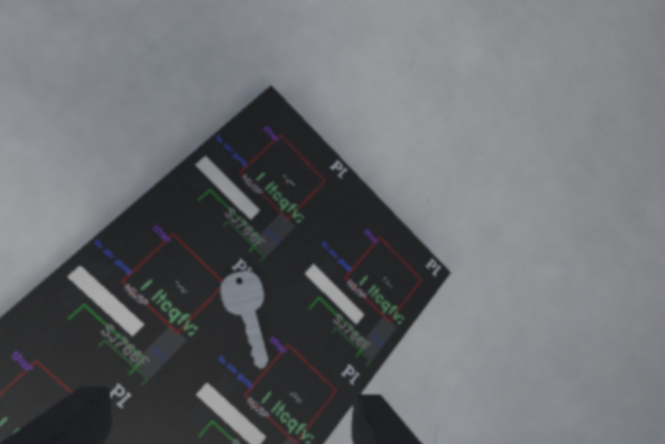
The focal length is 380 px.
How far to the left or right of where the gripper is pointing is the book located at (192,354) in centimetres? Roughly is fine. Answer: Left by 3 cm
how far left or right do the fingers have to go to be in line with the point at (619,332)
Measure in centimetres. Roughly is fine. Answer: Right by 28 cm
Does the point at (661,176) appear on the left or right relative to the tool tip? Answer: Right
The key located at (246,307): nearer than 7 cm to the end effector's fingertips? Answer: No
What is the distance that the fingertips are from the point at (508,2) in centimetres? Roughly is fine. Answer: 39 cm
Along the approach direction, how far is the book located at (192,354) past the fingertips in centimetres? Roughly is fine. Answer: 8 cm
